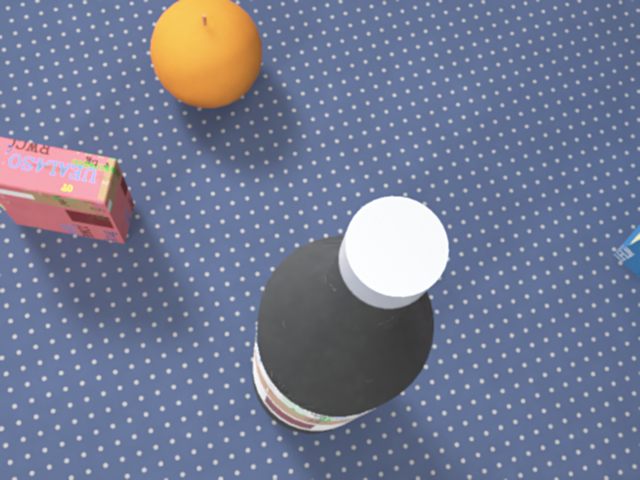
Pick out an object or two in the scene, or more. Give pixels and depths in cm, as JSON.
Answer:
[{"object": "bottle", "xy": [349, 318], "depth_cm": 26.6}]

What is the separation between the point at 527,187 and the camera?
22.36 inches

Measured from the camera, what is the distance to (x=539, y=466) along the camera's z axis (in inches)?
20.15

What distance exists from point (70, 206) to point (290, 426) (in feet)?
0.609

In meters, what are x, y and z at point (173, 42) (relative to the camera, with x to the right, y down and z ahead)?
(-0.094, -0.126, 0.504)

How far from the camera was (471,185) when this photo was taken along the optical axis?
1.851ft

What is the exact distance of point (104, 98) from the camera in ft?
1.827

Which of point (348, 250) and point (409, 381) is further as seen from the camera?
point (409, 381)

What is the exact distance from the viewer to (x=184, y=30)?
19.78 inches

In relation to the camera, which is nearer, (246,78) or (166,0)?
(246,78)

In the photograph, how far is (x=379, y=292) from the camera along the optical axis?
0.734 ft

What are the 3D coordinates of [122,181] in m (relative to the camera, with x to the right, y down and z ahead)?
(-0.122, -0.036, 0.486)

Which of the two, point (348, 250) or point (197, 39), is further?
point (197, 39)

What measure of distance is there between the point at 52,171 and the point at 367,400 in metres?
0.241

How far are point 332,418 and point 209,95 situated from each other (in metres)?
0.246

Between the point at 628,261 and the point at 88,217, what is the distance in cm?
36.5

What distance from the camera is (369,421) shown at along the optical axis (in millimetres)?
510

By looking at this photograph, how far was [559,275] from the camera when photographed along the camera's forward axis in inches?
21.69
